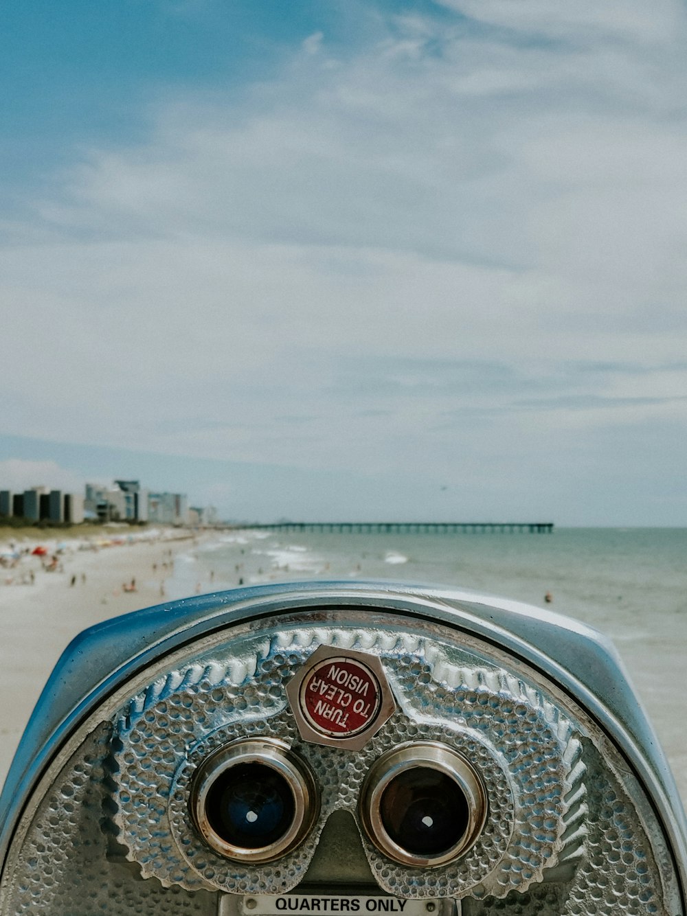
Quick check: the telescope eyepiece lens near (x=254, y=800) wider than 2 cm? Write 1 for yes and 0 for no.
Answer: 1
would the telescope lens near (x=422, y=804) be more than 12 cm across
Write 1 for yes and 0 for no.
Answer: 0
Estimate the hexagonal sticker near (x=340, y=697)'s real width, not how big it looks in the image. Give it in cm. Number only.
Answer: 4.0
